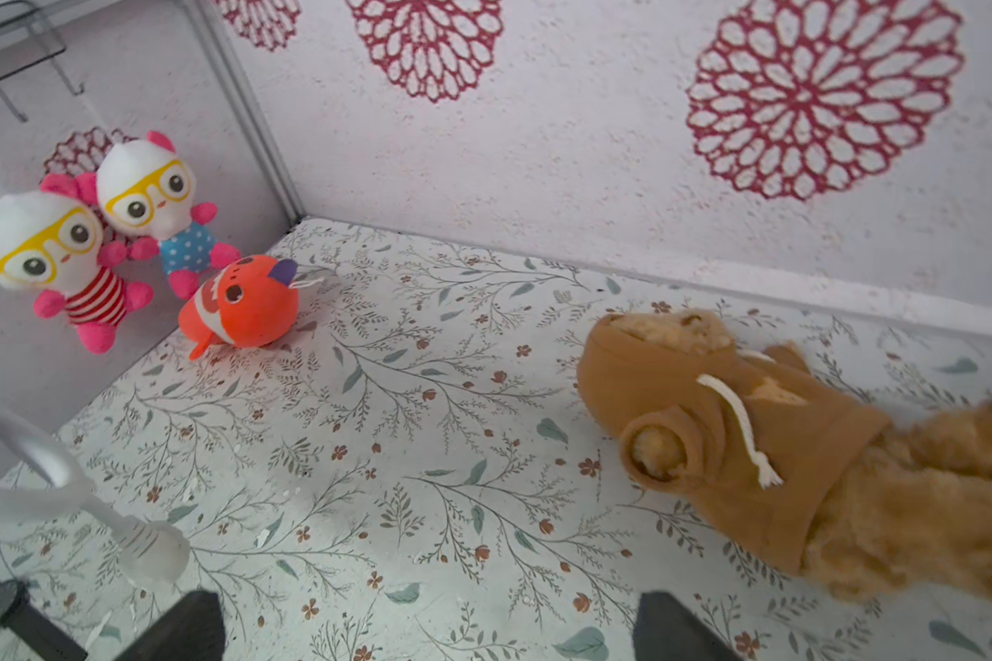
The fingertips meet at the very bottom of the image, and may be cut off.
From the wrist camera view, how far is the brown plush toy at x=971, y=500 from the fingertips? 28.4 centimeters
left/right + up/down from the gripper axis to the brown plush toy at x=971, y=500 right 25.4 centimeters / down 6.9 centimeters
